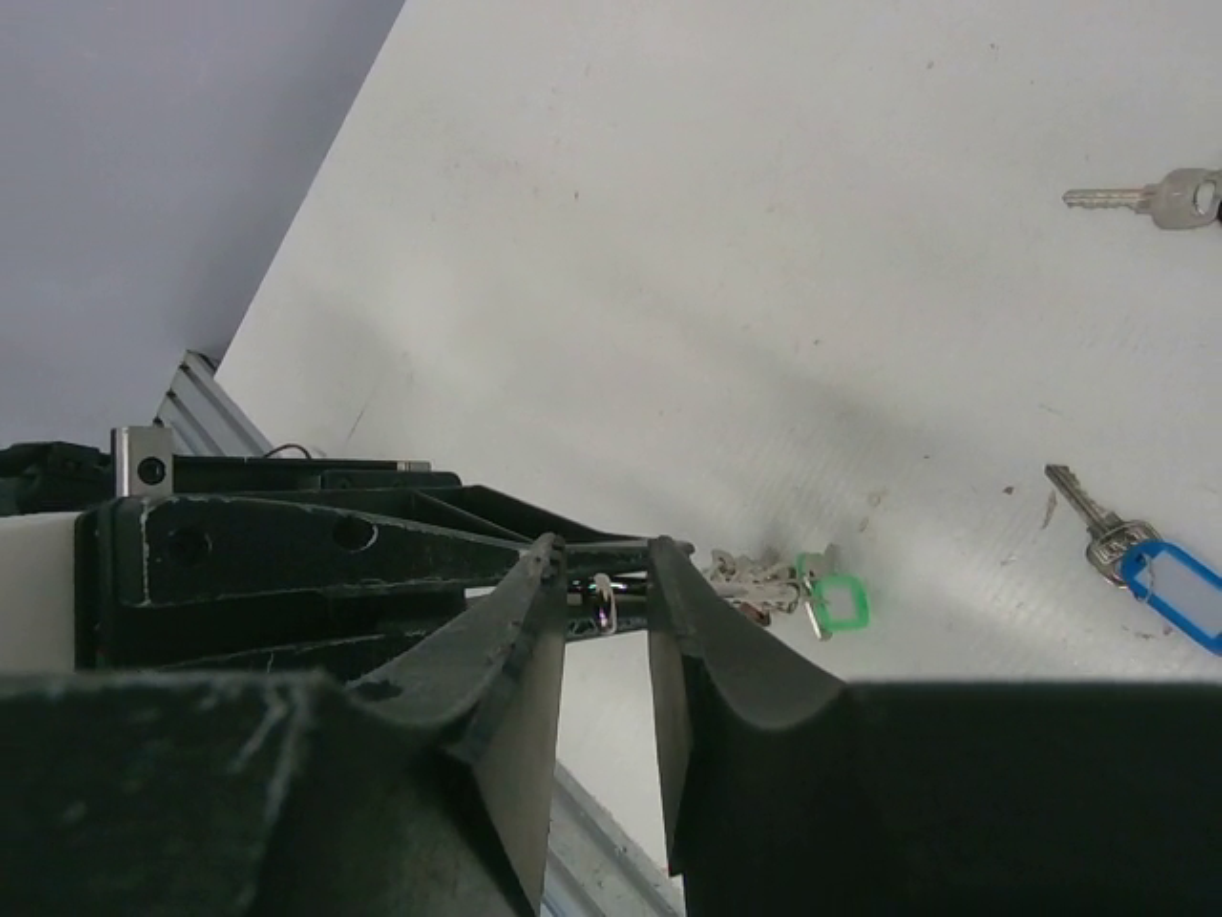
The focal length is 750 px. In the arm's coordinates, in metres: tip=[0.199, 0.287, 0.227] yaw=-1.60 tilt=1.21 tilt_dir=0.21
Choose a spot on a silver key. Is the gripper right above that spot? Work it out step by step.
Silver key: at (1114, 535)
Going straight down, the gripper lands at: (870, 608)
Error right in the image ≈ 0.093 m
Error up in the image ≈ 0.024 m
Image right, in the arm's axes = (cos(yaw), sin(yaw)) = (cos(-1.60), sin(-1.60)) = (-0.029, -1.000)
Image up, in the arm's axes = (-sin(yaw), cos(yaw)) = (1.000, -0.029)
Move = error right * image right + error up * image up = 0.093 * (-0.029, -1.000) + 0.024 * (1.000, -0.029) = (0.021, -0.094) m
Target = tip + move = (0.199, 0.287) + (0.021, -0.094) = (0.220, 0.193) m
Distance to move = sqrt(0.021^2 + (-0.094)^2) = 0.096 m
Lined up (within 0.02 m)? 0.096 >= 0.02, so no
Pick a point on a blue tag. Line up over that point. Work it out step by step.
Blue tag: at (1165, 577)
Going straight down, the gripper lands at: (870, 608)
Error right in the image ≈ 0.107 m
Error up in the image ≈ 0.007 m
Image right, in the arm's axes = (cos(yaw), sin(yaw)) = (cos(-1.60), sin(-1.60)) = (-0.029, -1.000)
Image up, in the arm's axes = (-sin(yaw), cos(yaw)) = (1.000, -0.029)
Move = error right * image right + error up * image up = 0.107 * (-0.029, -1.000) + 0.007 * (1.000, -0.029) = (0.004, -0.107) m
Target = tip + move = (0.199, 0.287) + (0.004, -0.107) = (0.203, 0.180) m
Distance to move = sqrt(0.004^2 + (-0.107)^2) = 0.107 m
Lined up before the move (within 0.02 m)? 0.107 >= 0.02, so no
